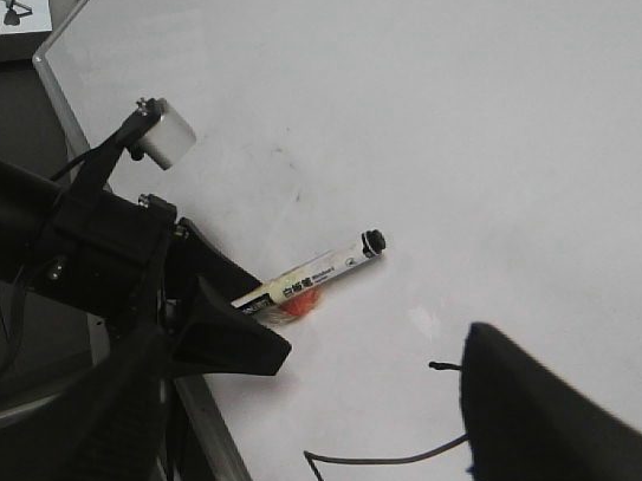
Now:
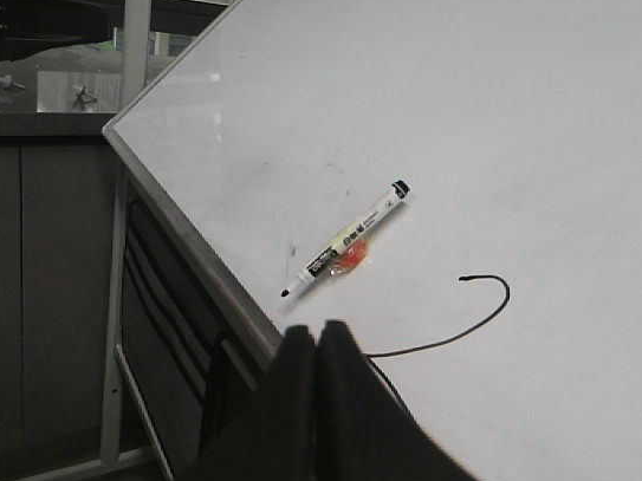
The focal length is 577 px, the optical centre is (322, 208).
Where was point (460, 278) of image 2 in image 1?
[431, 363]
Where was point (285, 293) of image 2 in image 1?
hidden
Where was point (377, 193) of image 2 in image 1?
[334, 205]
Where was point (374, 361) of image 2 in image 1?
[316, 465]
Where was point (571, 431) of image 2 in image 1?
out of view
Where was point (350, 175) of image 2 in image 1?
[303, 172]
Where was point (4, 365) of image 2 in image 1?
out of view
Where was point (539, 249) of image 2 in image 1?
[542, 343]
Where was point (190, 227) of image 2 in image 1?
hidden
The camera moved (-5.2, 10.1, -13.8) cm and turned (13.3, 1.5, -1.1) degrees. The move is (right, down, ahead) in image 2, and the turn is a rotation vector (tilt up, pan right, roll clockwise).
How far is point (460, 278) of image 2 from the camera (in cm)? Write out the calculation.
In image 1: (431, 363)
Lens distortion: small
Corrected for the turn = (431, 363) rotated by (-13.3, -1.5, 1.1) degrees = (421, 520)
Shift in y = 520 - 278 = 242 px
Pixels from centre = 520 - 208 = 312 px
Depth = (focal length · move down - pixels from centre · move ahead) / shift = (577 · 10.1 - 312 · (-13.8)) / 242 = (5827.7 - (-4305.6)) / 242 = 10133.3 / 242 = 41.9 cm
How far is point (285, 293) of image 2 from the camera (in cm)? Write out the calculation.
In image 1: hidden, so can't triangulate
Estimated depth ≈ 48.3 cm
